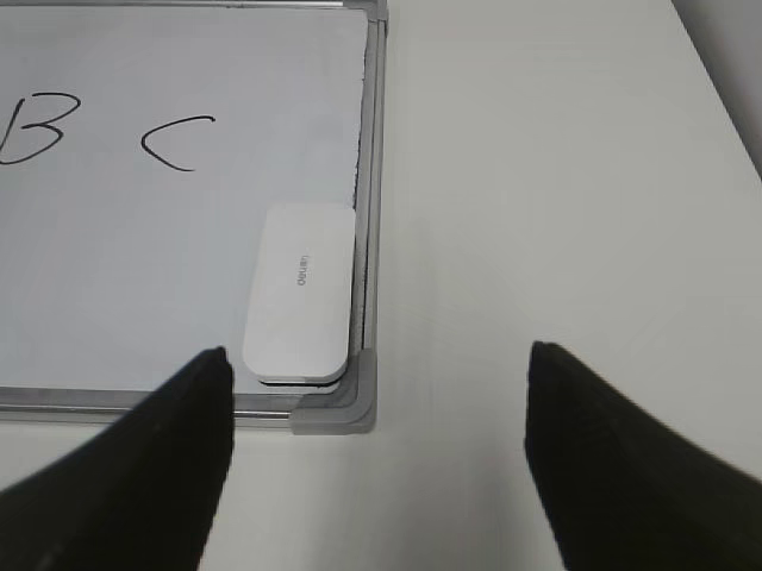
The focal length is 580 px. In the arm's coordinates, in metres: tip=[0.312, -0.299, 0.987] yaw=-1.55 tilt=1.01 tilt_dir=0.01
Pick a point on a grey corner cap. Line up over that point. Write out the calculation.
Grey corner cap: pixel (338, 406)
Spot straight below the gripper: (363, 542)
Gap right in the image: about -0.015 m
Gap up in the image: about 0.069 m
Image right, in the arm's axes = (cos(yaw), sin(yaw)) = (cos(-1.55), sin(-1.55)) = (0.021, -1.000)
Image up, in the arm's axes = (-sin(yaw), cos(yaw)) = (1.000, 0.021)
Move = gap right * image right + gap up * image up = -0.015 * (0.021, -1.000) + 0.069 * (1.000, 0.021) = (0.069, 0.016) m
New position = tip + move = (0.312, -0.299) + (0.069, 0.016) = (0.381, -0.283) m
Length of the move = sqrt(0.069^2 + 0.016^2) = 0.071 m
Already lined up (within 0.02 m)? 0.071 >= 0.02, so no
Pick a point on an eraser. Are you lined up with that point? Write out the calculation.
Eraser: pixel (301, 292)
Spot straight below the gripper: (363, 542)
Gap right in the image: about -0.038 m
Gap up in the image: about 0.136 m
Image right, in the arm's axes = (cos(yaw), sin(yaw)) = (cos(-1.55), sin(-1.55)) = (0.021, -1.000)
Image up, in the arm's axes = (-sin(yaw), cos(yaw)) = (1.000, 0.021)
Move = gap right * image right + gap up * image up = -0.038 * (0.021, -1.000) + 0.136 * (1.000, 0.021) = (0.135, 0.041) m
New position = tip + move = (0.312, -0.299) + (0.135, 0.041) = (0.447, -0.258) m
Length of the move = sqrt(0.135^2 + 0.041^2) = 0.141 m
Lined up (within 0.02 m)? 0.141 >= 0.02, so no
